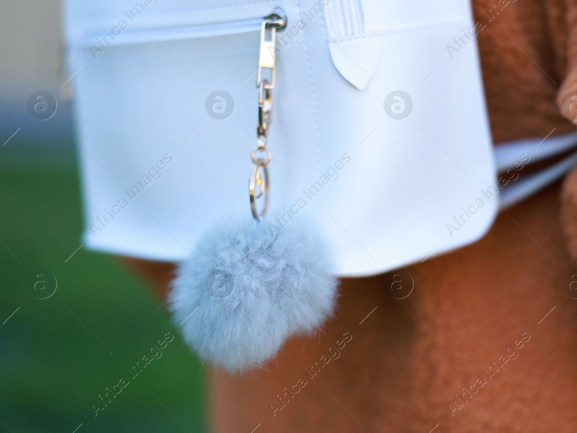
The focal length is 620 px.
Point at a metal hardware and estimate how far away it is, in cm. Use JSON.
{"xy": [265, 108], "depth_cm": 30.3}
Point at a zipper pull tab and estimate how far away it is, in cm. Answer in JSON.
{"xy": [269, 44], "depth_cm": 29.6}
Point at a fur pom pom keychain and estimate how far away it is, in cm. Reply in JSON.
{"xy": [252, 265], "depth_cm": 27.7}
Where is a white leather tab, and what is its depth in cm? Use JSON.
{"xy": [356, 60], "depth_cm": 28.8}
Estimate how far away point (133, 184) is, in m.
0.368
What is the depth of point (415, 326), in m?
0.342
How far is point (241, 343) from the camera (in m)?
0.273
